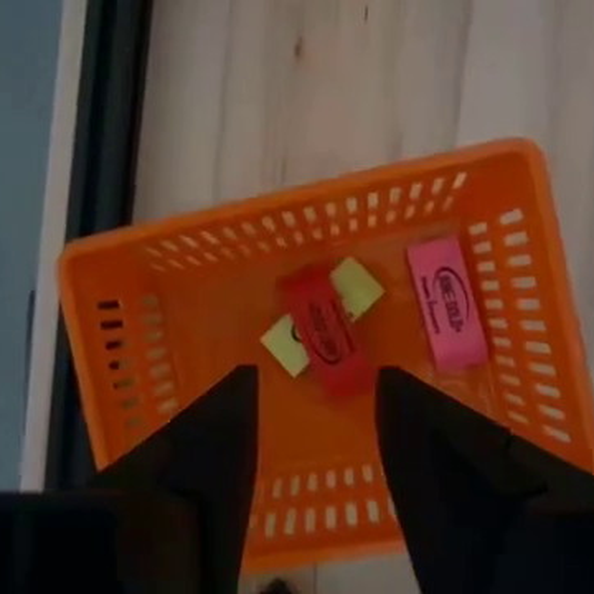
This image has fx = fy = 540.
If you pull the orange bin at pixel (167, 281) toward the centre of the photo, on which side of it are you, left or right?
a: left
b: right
b
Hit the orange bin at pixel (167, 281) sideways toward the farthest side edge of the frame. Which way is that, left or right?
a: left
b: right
b
